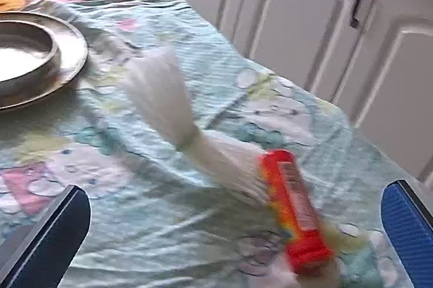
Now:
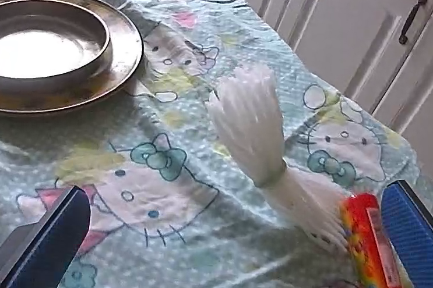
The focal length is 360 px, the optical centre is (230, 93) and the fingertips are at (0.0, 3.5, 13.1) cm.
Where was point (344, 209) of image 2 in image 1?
[260, 165]
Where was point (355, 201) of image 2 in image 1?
[269, 157]
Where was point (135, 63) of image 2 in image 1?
[80, 65]
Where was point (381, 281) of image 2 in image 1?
[294, 225]
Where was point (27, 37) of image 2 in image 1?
out of view
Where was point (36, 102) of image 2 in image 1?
out of view
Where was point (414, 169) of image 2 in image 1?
[347, 132]
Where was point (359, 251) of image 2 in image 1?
[275, 201]
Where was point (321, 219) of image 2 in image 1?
[238, 176]
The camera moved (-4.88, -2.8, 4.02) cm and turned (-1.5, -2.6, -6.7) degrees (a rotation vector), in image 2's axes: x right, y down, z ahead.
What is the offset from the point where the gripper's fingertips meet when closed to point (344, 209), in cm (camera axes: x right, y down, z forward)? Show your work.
In image 1: (260, 165)
Lens distortion: too large to triangulate
Estimated depth: about 22.7 cm
Right of the camera: about 7.7 cm
Down from the camera: about 7.9 cm
From the fingertips = (right, down, depth) - fingertips = (7.7, 7.9, 22.7) - (0.0, 3.5, 13.1) = (7.7, 4.4, 9.6) cm
Between the fingers? no
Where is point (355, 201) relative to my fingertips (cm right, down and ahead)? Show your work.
In image 1: (269, 157)
Lens distortion: too large to triangulate
Estimated depth: about 22.4 cm
Right of the camera: about 8.4 cm
Down from the camera: about 7.3 cm
From the fingertips = (right, down, depth) - fingertips = (8.4, 7.3, 22.4) - (0.0, 3.5, 13.1) = (8.4, 3.8, 9.3) cm
Between the fingers? no
